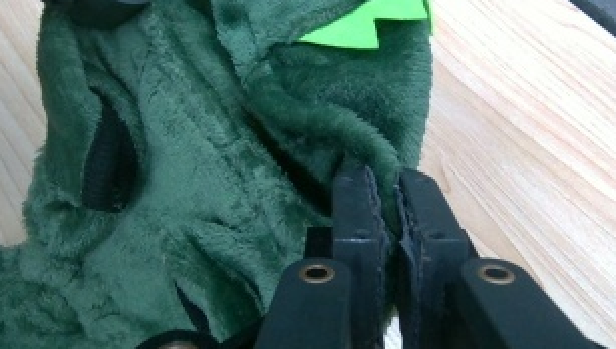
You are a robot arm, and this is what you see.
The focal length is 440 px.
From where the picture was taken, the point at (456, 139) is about 26.3cm away.
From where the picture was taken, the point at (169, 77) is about 14.2cm away.
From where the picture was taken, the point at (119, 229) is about 16.7cm away.
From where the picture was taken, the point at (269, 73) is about 12.9cm away.
